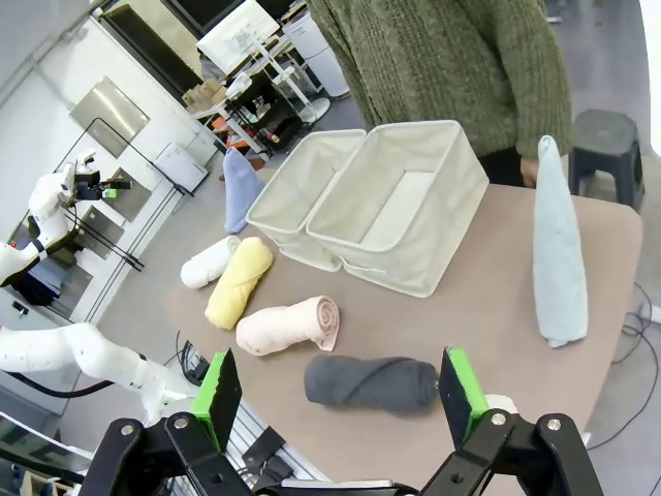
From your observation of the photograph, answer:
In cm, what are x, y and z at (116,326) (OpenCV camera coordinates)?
(-229.8, 73.9, 351.7)

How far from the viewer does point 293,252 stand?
831 mm

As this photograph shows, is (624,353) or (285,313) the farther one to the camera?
(624,353)

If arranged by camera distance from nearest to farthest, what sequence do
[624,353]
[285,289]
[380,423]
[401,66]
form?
[380,423]
[401,66]
[285,289]
[624,353]

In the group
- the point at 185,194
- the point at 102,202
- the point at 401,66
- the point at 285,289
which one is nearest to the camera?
the point at 401,66

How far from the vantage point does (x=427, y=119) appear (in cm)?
70.4

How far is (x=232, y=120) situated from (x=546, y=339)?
3.22 metres

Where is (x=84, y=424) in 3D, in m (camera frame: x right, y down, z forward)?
(-2.566, 1.736, 3.023)

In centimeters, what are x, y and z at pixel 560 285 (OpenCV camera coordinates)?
(29.3, 3.7, 41.9)

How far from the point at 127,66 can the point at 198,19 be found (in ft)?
4.99

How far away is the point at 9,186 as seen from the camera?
295.2 cm

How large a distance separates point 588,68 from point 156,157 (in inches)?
170.06

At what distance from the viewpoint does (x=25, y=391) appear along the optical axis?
10.404 feet

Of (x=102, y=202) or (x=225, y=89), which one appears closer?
(x=225, y=89)

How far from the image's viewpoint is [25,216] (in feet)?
10.34

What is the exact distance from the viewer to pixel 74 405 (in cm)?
336.3

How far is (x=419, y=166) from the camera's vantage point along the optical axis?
0.78m

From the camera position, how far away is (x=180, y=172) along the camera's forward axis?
4.05 metres

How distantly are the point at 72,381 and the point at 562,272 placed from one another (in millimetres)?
4914

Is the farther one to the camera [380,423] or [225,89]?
[225,89]

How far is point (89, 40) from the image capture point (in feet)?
10.12

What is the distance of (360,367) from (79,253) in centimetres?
429.9

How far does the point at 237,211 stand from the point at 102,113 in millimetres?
3598
